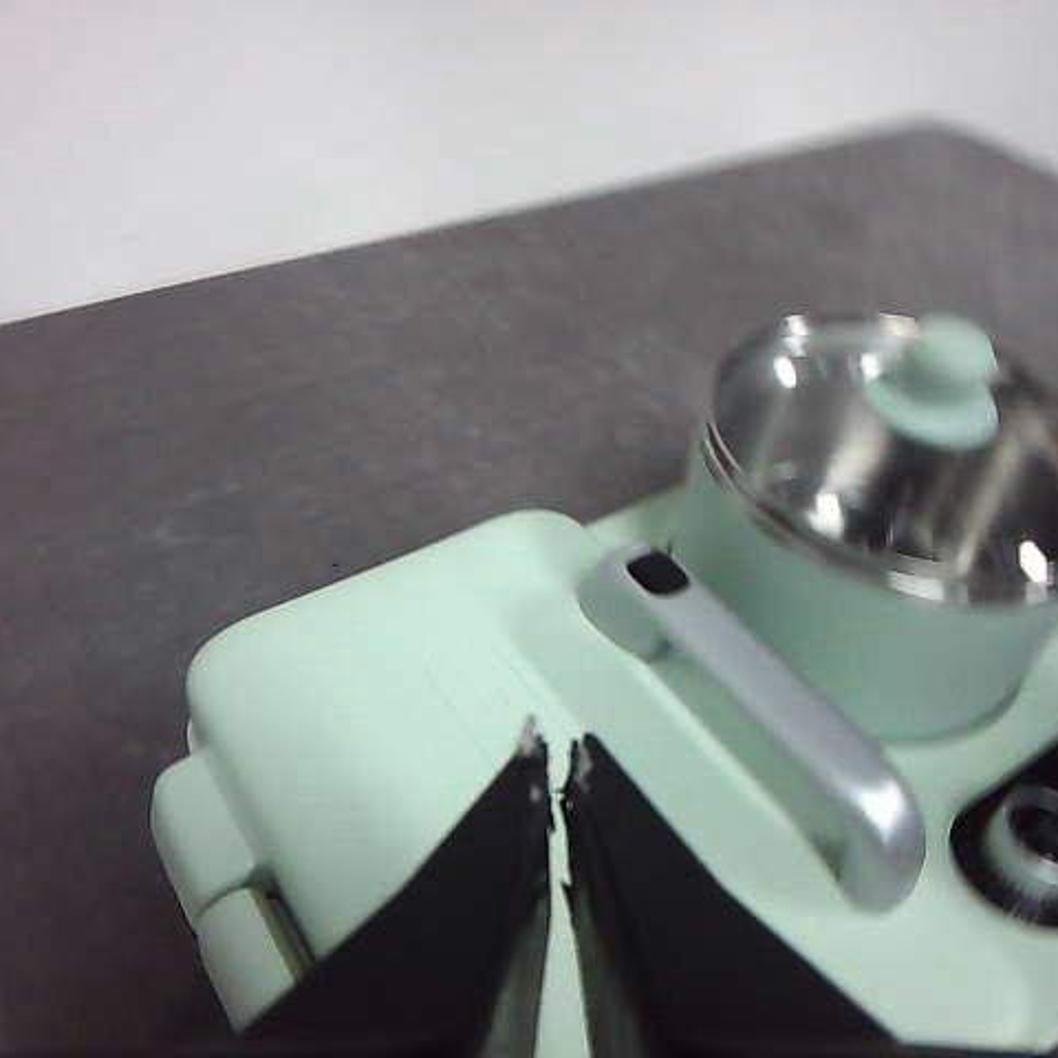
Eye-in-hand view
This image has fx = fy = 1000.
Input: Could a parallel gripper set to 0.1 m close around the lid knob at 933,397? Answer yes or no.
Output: yes
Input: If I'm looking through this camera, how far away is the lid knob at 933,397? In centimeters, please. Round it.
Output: Roughly 36 cm from the viewpoint.
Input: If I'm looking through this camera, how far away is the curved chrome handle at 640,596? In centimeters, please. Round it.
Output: The curved chrome handle at 640,596 sits about 33 cm away.
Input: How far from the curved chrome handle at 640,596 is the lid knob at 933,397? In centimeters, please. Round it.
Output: The distance is about 13 cm.
